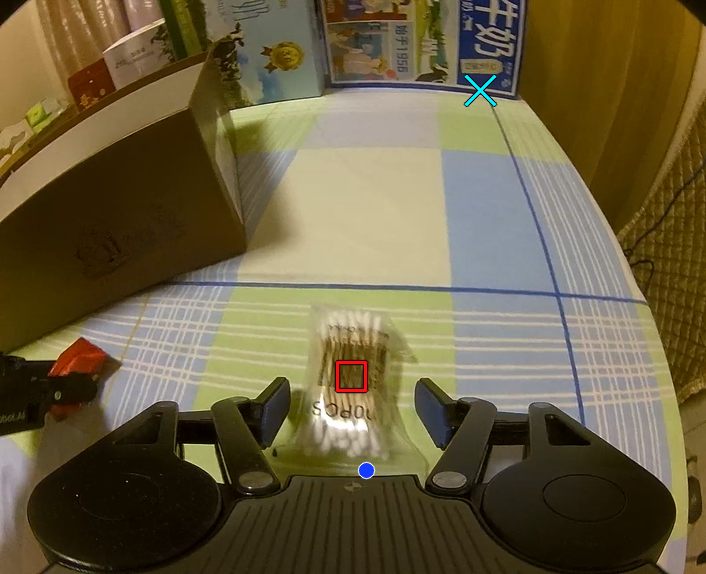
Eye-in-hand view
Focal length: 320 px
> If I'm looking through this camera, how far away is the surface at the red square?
around 14.7cm
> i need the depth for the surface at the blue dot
around 13.7cm
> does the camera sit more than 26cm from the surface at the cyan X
yes
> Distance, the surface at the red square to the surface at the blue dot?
around 4.4cm
